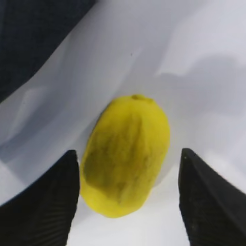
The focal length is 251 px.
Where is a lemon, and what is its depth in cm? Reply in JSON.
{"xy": [126, 153], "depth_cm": 11.9}
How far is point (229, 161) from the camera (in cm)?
14.8
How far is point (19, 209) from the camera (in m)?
0.073
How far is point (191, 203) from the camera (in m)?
0.102
